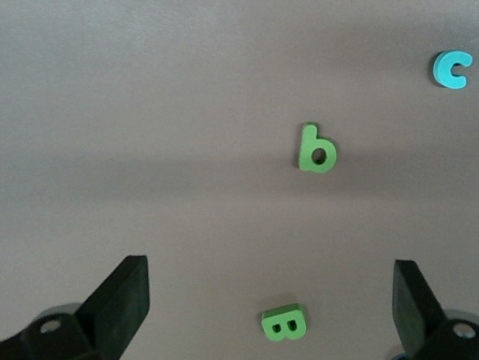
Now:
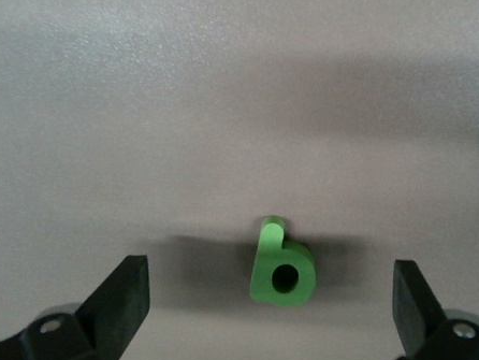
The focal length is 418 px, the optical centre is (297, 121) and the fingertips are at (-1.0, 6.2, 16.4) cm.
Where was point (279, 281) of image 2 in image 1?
[316, 157]
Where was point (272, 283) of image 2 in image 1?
[311, 158]
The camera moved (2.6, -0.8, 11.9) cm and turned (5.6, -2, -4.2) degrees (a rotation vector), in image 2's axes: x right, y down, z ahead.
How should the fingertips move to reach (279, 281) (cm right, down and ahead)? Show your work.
Match in image 1: (316, 157)
Lens distortion: small
Without the rotation = (316, 157) rotated by (-5.6, 2, 4.2) degrees = (327, 201)
Parallax in y = 201 - 281 = -80 px
Pixels from centre = 201 - 121 = 80 px
Depth = (focal length * move down - pixels from centre * move ahead) / parallax = (418 * (-0.8) - 80 * 11.9) / (-80) = (-334.4 - 952) / (-80) = -1286.4 / (-80) = 16.1 cm
Right of the camera = (x - centre x) * depth / focal length = (279 - 297) * 16.1 / 418 = -0.7 cm
Down from the camera = (y - centre y) * depth / focal length = (281 - 121) * 16.1 / 418 = 6.2 cm
From the fingertips = (right, down, depth) - fingertips = (-0.7, 6.2, 16.1) - (-1.0, 6.2, 16.4) = (0.3, 0.0, -0.3) cm
Would the fingertips close on that exact spot? yes
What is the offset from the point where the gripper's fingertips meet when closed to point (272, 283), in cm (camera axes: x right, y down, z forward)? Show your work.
Match in image 1: (311, 158)
Lens distortion: small
Without the rotation = (311, 158) rotated by (-5.6, 2, 4.2) degrees = (322, 201)
Parallax in y = 201 - 283 = -82 px
Pixels from centre = 201 - 121 = 80 px
Depth = (focal length * move down - pixels from centre * move ahead) / parallax = (418 * (-0.8) - 80 * 11.9) / (-82) = (-334.4 - 952) / (-82) = -1286.4 / (-82) = 15.7 cm
Right of the camera = (x - centre x) * depth / focal length = (272 - 297) * 15.7 / 418 = -0.9 cm
Down from the camera = (y - centre y) * depth / focal length = (283 - 121) * 15.7 / 418 = 6.1 cm
From the fingertips = (right, down, depth) - fingertips = (-0.9, 6.1, 15.7) - (-1.0, 6.2, 16.4) = (0.1, -0.1, -0.7) cm
Would the fingertips close on that exact spot? yes
